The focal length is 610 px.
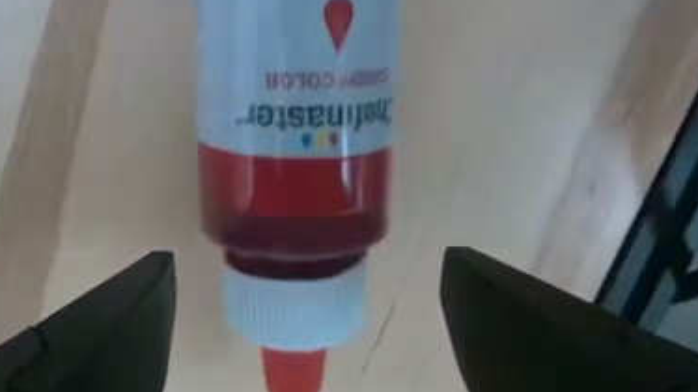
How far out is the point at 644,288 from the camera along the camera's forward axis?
0.554 feet

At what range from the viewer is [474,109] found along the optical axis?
0.457 ft

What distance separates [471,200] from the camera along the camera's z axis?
5.74 inches

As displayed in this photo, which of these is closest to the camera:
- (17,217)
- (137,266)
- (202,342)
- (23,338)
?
(23,338)

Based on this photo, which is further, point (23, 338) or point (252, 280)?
point (252, 280)

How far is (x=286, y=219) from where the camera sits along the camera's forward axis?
0.10 meters

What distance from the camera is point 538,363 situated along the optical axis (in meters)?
0.08

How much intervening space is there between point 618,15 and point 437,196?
5.7 centimetres

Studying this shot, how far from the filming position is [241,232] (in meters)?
0.10

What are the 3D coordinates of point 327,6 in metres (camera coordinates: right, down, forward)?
(-0.003, -0.028, 0.089)

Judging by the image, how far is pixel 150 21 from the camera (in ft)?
0.37

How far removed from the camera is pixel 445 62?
5.27 inches

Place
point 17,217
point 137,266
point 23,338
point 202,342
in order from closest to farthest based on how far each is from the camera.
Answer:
point 23,338 < point 137,266 < point 17,217 < point 202,342

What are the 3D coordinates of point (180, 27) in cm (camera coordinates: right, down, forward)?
(-3.3, -3.3, 11.5)

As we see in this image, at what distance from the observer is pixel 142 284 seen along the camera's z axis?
0.278ft

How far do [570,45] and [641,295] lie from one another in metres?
0.07

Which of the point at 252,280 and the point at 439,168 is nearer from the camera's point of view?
the point at 252,280

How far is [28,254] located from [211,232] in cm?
4.6

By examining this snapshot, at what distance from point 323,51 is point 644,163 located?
0.10 meters

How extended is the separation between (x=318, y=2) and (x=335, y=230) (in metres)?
0.04

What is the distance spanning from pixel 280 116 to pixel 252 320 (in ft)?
0.13

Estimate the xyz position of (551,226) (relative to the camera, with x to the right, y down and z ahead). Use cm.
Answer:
(4.8, 0.7, 15.5)

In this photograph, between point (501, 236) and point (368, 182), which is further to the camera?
point (501, 236)
